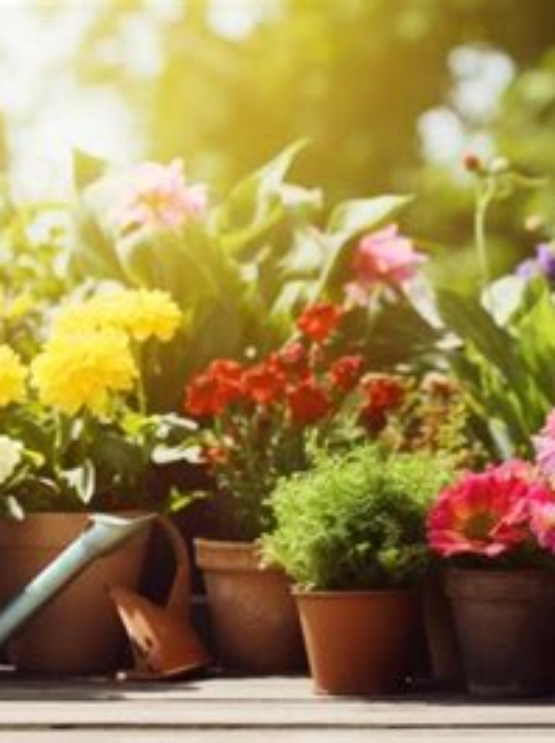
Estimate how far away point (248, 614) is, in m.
2.939
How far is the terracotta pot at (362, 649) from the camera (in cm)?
262.9
